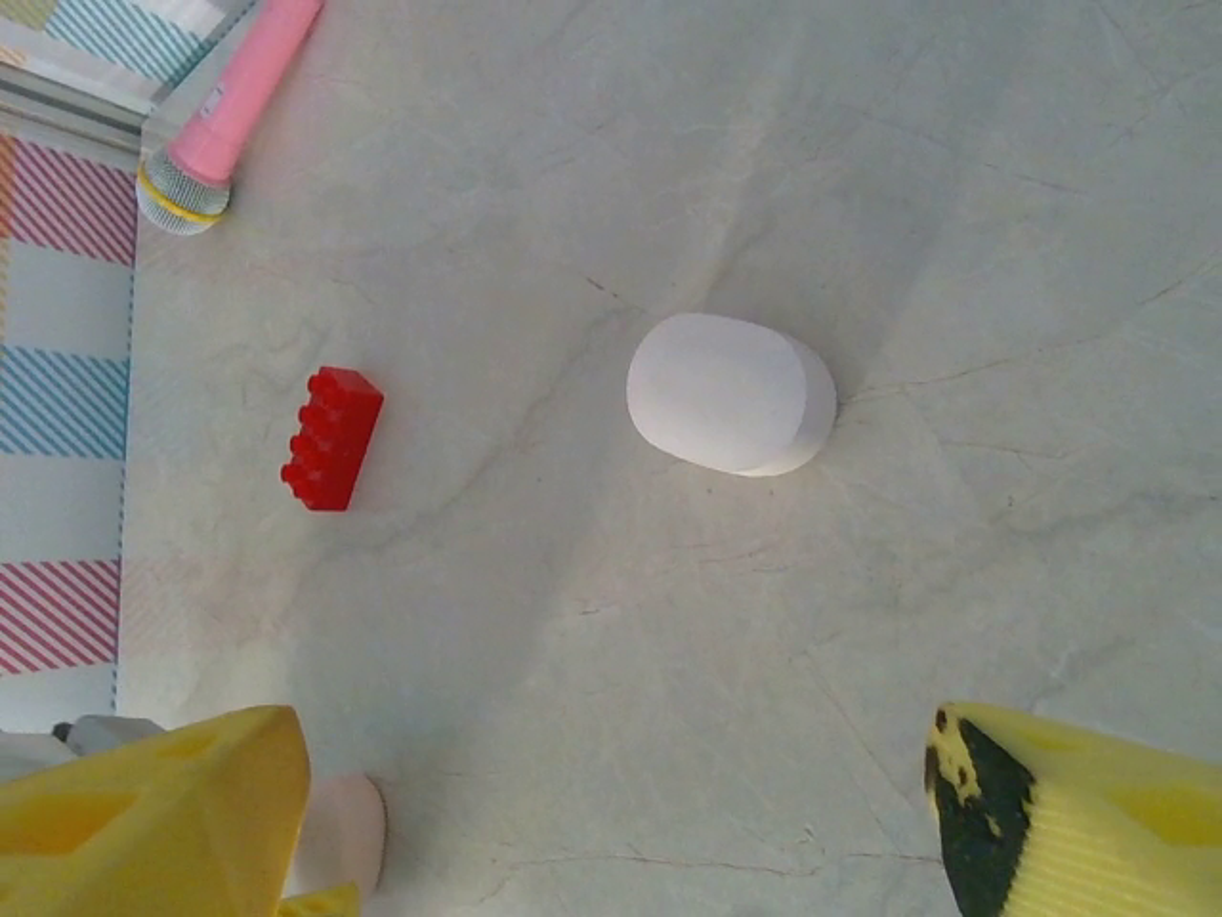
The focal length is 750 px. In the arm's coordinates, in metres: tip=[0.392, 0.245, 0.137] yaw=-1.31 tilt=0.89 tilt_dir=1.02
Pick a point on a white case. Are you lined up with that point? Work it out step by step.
White case: at (732, 394)
Going straight down, the gripper lands at: (936, 652)
Offset right in the image: about -0.038 m
Offset up in the image: about 0.066 m
Image right, in the arm's axes = (cos(yaw), sin(yaw)) = (cos(-1.31), sin(-1.31)) = (0.258, -0.966)
Image up, in the arm's axes = (-sin(yaw), cos(yaw)) = (0.966, 0.258)
Move = offset right * image right + offset up * image up = -0.038 * (0.258, -0.966) + 0.066 * (0.966, 0.258) = (0.054, 0.054) m
New position = tip + move = (0.392, 0.245) + (0.054, 0.054) = (0.446, 0.299) m
Length of the move = sqrt(0.054^2 + 0.054^2) = 0.076 m
Lined up (within 0.02 m)? 0.076 >= 0.02, so no
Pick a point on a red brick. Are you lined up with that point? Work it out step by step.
Red brick: at (333, 438)
Going straight down, the gripper lands at: (936, 652)
Offset right in the image: about -0.260 m
Offset up in the image: about 0.083 m
Image right, in the arm's axes = (cos(yaw), sin(yaw)) = (cos(-1.31), sin(-1.31)) = (0.258, -0.966)
Image up, in the arm's axes = (-sin(yaw), cos(yaw)) = (0.966, 0.258)
Move = offset right * image right + offset up * image up = -0.260 * (0.258, -0.966) + 0.083 * (0.966, 0.258) = (0.013, 0.273) m
New position = tip + move = (0.392, 0.245) + (0.013, 0.273) = (0.405, 0.518) m
Length of the move = sqrt(0.013^2 + 0.273^2) = 0.273 m
Lined up (within 0.02 m)? 0.273 >= 0.02, so no
